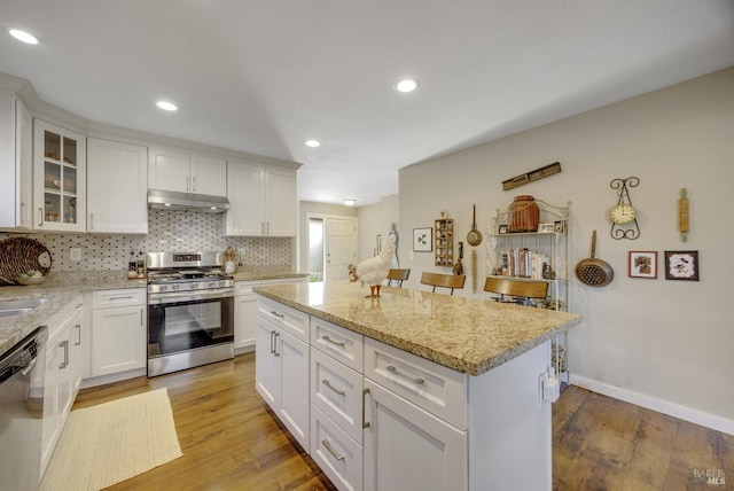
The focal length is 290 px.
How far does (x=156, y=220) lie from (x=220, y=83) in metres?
1.96

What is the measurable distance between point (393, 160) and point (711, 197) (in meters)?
2.78

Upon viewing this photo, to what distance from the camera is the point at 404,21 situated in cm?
147

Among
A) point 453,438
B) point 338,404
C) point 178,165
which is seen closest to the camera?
point 453,438

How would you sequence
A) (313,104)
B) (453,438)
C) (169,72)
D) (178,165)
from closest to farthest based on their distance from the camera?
(453,438)
(169,72)
(313,104)
(178,165)

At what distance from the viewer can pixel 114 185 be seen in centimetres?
275

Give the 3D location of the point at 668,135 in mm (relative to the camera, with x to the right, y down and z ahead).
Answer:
(2197, -799, 2102)

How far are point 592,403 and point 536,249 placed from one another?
131 cm

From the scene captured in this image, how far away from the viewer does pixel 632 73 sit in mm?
1928

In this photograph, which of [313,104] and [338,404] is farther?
[313,104]

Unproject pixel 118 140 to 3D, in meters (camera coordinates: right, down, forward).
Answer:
(-2.38, -1.01, 2.76)

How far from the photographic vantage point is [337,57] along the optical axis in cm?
175

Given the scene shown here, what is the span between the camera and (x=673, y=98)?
81.7 inches

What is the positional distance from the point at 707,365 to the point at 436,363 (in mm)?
2413

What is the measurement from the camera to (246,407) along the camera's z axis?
2.16m

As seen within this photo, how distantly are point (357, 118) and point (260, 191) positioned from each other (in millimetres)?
1697

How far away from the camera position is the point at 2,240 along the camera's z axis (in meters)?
2.34

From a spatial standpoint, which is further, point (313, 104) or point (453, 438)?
point (313, 104)

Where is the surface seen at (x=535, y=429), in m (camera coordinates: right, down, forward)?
(0.66, 0.72, 1.13)

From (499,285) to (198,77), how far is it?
8.04 feet

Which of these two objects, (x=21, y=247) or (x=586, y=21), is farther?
(x=21, y=247)

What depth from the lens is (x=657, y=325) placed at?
2145 mm

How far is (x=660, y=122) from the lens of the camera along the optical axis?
2.13 meters
